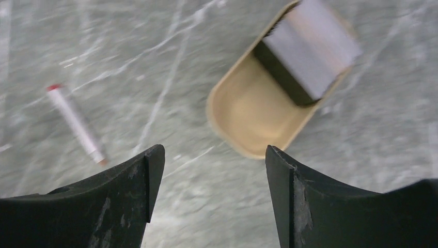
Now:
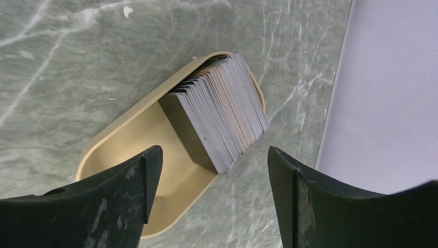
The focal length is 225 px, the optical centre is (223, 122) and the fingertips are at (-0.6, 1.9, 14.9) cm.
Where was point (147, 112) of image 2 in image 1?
[247, 68]
